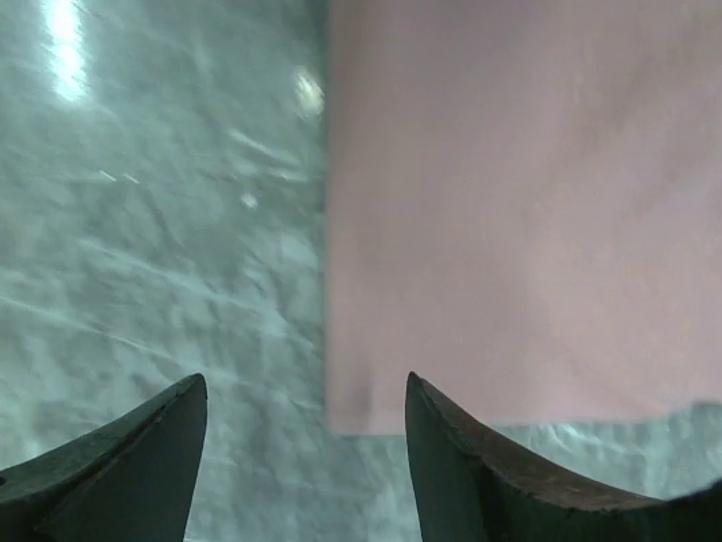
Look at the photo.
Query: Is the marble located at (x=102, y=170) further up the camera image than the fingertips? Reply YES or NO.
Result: YES
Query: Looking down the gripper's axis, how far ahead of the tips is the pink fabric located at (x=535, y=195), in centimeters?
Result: 8.1 cm
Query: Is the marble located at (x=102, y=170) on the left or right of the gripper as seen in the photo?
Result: left
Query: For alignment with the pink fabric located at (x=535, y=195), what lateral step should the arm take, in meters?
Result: 0.084 m to the right
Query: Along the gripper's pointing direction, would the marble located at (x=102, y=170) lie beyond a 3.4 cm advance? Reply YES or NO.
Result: YES
